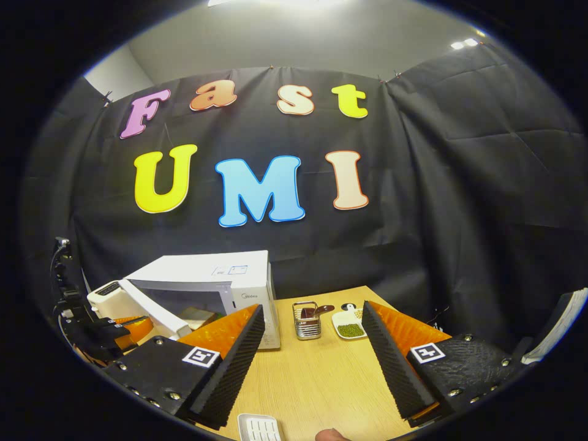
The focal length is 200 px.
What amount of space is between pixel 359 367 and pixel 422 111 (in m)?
1.157

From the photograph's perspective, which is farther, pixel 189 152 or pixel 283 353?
pixel 189 152

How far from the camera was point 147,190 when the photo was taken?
0.672 metres

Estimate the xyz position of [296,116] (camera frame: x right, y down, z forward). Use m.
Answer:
(-0.001, -0.562, 0.810)

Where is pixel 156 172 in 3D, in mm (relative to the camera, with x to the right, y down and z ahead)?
(-610, -240, 686)

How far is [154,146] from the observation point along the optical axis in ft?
2.235

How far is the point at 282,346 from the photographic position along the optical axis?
0.417 metres

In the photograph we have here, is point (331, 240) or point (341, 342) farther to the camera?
point (331, 240)

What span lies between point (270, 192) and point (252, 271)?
0.419m

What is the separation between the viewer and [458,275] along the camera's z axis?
596 millimetres

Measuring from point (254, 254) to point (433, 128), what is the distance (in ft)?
3.206

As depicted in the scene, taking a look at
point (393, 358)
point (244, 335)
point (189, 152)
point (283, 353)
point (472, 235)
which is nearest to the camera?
point (393, 358)

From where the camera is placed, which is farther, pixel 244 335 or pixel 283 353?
pixel 283 353

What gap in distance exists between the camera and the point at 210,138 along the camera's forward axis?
738 millimetres

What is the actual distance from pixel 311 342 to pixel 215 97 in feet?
3.906

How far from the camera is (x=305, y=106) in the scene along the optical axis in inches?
32.31

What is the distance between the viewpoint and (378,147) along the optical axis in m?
0.863

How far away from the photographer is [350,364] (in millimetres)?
323

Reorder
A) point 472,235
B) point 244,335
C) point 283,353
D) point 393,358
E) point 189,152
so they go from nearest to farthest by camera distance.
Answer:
1. point 393,358
2. point 244,335
3. point 283,353
4. point 472,235
5. point 189,152

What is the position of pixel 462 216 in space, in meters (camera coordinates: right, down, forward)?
(0.683, -0.024, 0.586)

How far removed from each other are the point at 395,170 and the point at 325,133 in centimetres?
40.3

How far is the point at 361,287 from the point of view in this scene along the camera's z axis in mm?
803

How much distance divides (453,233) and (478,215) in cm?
15.0
